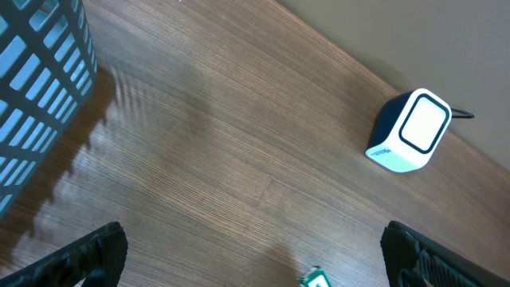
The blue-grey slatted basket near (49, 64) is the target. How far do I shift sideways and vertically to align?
Left by 0.164 meters, up by 0.040 meters.

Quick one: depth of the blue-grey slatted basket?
0.203 meters.

